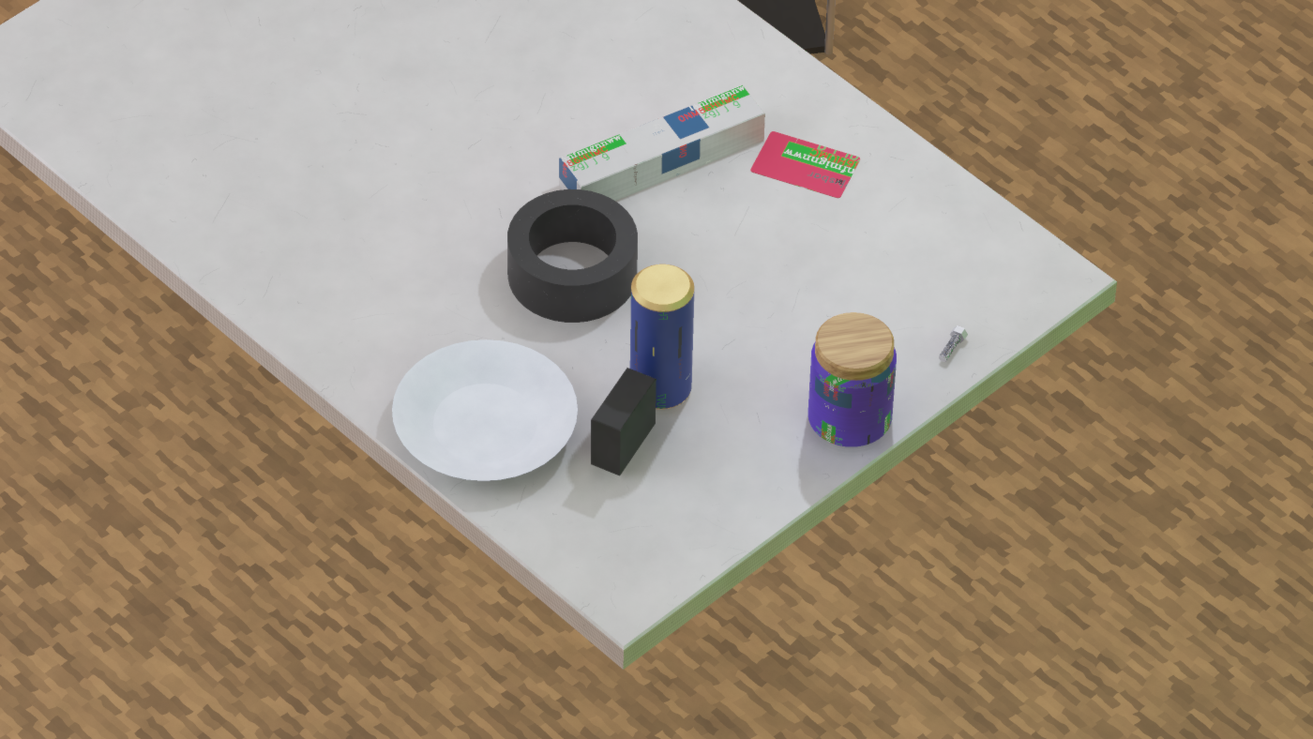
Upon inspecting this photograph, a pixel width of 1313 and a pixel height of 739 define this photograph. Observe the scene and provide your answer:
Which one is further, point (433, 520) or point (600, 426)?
point (433, 520)

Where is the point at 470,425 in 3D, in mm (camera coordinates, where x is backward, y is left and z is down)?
(-4314, 158, 47)

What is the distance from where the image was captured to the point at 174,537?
17.364 feet

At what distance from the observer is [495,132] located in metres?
4.544

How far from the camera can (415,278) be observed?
4428 millimetres

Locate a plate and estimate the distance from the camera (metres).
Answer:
(484,410), 4.325 metres

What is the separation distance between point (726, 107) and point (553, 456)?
421mm

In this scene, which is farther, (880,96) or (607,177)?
(880,96)

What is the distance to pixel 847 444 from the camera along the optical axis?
429.9cm

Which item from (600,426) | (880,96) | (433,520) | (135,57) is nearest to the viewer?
(600,426)

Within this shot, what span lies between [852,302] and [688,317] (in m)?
0.215

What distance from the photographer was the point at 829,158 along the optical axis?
452.7cm

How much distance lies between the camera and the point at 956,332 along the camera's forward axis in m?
4.380

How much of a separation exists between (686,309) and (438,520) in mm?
1118

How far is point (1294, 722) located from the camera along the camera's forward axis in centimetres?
515.5

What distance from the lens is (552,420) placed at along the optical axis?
430.9cm

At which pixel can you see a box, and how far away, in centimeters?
[666, 146], 448.5 centimeters

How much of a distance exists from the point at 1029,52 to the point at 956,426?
56.8 centimetres

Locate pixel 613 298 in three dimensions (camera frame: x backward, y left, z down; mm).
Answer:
(-4393, 37, -61)
